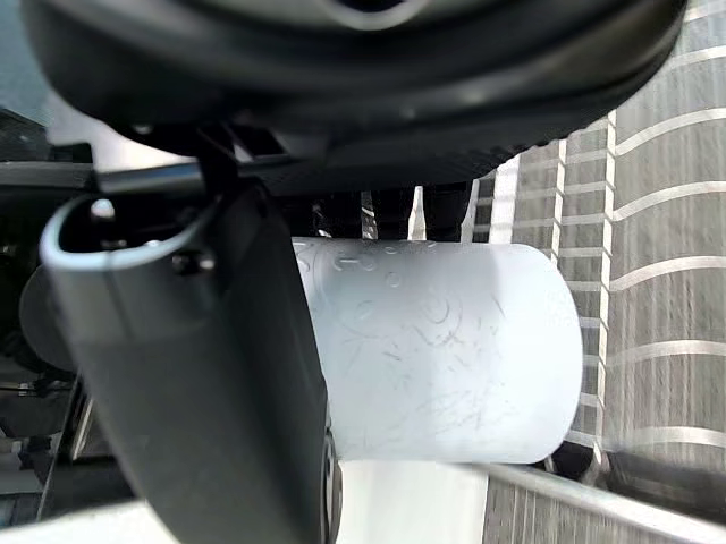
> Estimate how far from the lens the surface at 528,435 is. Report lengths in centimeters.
8.9 cm
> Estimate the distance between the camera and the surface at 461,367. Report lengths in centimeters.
8.6 cm
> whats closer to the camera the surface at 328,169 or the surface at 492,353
the surface at 328,169
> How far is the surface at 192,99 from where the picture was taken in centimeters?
4.4 cm
